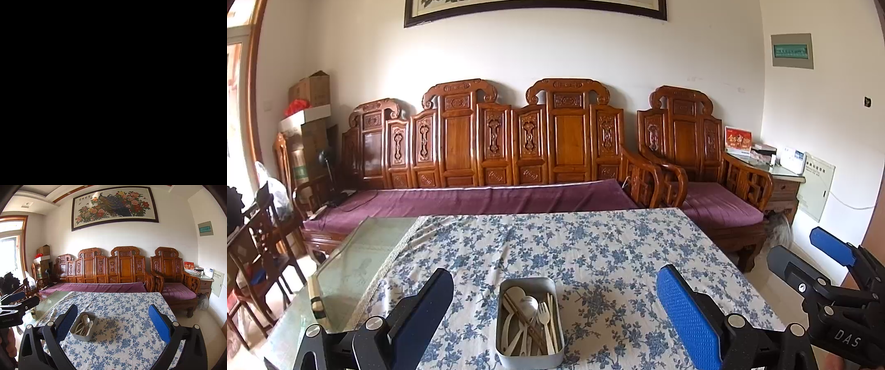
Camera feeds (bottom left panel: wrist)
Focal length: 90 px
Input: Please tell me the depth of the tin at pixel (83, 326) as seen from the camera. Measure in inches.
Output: Approximately 18.8 inches
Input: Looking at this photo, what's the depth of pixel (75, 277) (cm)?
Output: Approximately 173.6 centimetres
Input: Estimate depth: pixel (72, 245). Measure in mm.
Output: Approximately 1669 millimetres
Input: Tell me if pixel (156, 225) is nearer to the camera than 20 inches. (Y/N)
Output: N
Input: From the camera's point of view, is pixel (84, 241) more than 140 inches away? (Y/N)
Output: N
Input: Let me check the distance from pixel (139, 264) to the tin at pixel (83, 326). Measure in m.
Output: Approximately 1.322 metres
